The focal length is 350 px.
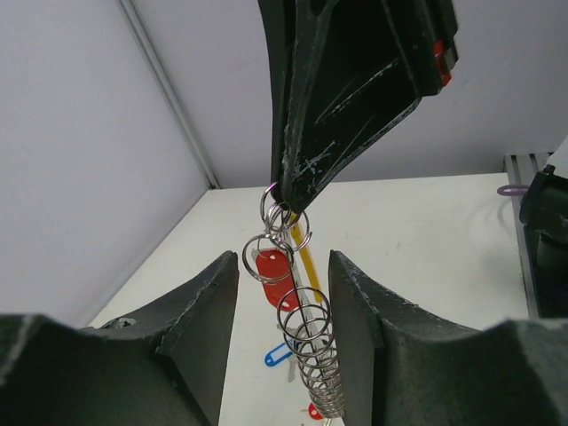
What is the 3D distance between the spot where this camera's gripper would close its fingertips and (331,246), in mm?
477

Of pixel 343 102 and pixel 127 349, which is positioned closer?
pixel 127 349

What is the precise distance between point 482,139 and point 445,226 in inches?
8.82

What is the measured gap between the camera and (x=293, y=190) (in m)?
0.146

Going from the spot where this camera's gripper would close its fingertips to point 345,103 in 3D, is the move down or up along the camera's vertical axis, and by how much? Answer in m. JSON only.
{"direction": "up", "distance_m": 0.067}

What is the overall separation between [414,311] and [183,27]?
833mm

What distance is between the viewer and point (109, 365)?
4.9cm

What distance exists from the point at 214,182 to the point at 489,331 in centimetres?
98.3

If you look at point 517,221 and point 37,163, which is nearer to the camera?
point 517,221

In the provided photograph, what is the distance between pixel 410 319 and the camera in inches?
3.05

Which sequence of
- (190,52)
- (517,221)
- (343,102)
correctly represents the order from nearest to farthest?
(343,102)
(517,221)
(190,52)

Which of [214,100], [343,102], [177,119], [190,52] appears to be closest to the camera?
[343,102]

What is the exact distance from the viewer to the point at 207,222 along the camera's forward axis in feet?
2.677

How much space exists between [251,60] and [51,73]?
37.9 centimetres

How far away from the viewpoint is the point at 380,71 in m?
0.149

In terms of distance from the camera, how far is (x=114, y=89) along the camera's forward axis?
73.6 centimetres

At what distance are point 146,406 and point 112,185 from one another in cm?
75.4

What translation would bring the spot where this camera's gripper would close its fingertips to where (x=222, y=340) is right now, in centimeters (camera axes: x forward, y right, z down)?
(-3.4, -2.1, 2.3)

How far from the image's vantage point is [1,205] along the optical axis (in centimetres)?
55.4

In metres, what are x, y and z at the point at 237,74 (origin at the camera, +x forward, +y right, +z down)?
(0.771, -0.105, -0.317)

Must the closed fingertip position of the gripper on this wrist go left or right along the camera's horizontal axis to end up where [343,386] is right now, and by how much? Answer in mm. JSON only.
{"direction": "right", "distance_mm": 20}

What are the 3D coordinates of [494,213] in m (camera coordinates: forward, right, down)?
(0.558, 0.340, -0.005)

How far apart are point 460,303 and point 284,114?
0.412 meters

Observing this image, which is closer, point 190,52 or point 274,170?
point 274,170

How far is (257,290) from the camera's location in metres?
0.584

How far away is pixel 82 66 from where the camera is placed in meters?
0.673

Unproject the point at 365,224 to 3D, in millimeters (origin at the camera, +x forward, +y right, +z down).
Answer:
(634, 147, 15)
